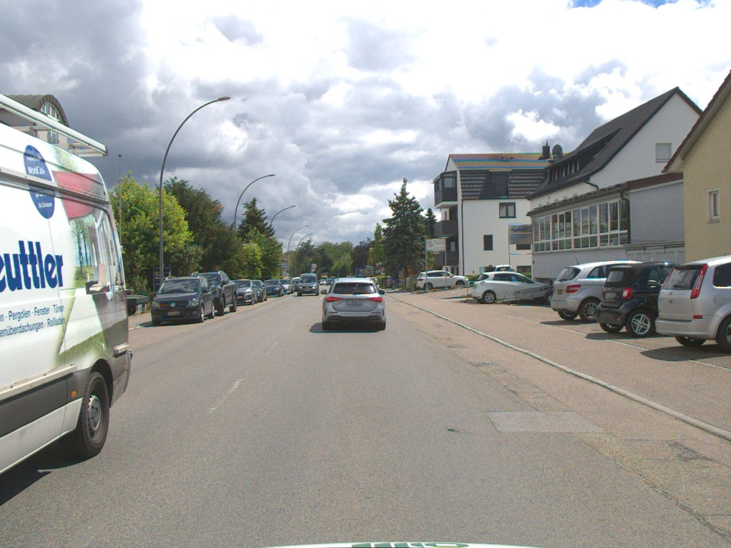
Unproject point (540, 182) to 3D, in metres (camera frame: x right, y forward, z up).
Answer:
(16.24, 68.14, 8.09)

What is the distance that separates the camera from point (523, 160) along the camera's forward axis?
7136 centimetres

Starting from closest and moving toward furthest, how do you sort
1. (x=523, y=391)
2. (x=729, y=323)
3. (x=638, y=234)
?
(x=523, y=391)
(x=729, y=323)
(x=638, y=234)

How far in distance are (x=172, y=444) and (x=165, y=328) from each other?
17.6m

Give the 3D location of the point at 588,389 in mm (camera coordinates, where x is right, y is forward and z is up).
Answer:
(3005, 9925, -1484)

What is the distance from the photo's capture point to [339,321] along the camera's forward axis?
19871 millimetres

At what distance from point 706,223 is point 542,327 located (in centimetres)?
668

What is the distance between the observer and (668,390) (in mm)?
9487

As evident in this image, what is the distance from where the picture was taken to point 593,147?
52160 millimetres

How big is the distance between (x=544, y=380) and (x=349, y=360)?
3738mm

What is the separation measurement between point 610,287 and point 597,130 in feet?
152

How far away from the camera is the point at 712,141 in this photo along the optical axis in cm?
2142

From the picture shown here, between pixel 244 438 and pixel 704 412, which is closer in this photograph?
pixel 244 438

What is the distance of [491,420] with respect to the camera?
7793 millimetres

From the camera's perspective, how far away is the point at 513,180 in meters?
68.3

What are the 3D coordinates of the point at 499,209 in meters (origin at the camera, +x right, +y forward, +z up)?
(12.32, 67.71, 5.61)

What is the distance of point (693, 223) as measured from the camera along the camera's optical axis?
2271 cm

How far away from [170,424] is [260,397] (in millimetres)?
1789

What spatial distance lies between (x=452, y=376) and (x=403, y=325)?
11.2 m

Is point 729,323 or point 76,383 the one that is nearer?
point 76,383

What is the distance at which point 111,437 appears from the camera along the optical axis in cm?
650

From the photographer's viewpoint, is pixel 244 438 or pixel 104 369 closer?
pixel 104 369

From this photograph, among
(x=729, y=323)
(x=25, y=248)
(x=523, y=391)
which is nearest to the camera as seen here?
(x=25, y=248)
